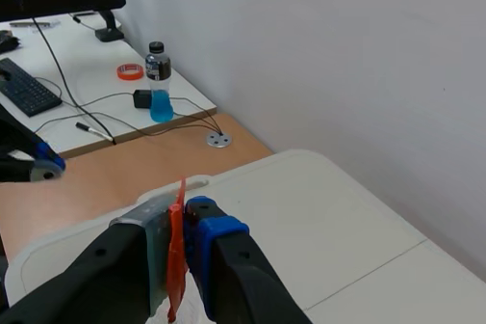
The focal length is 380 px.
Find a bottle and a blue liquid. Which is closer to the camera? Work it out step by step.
Bottle: pixel (158, 62), depth ≈ 99.7 cm
Blue liquid: pixel (162, 113), depth ≈ 112.7 cm
Comparison: 99.7 < 112.7
Closer to the camera: bottle
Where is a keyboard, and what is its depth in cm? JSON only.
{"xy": [23, 89], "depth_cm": 120.6}
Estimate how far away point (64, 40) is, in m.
1.51
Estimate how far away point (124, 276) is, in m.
0.09
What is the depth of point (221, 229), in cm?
10.1
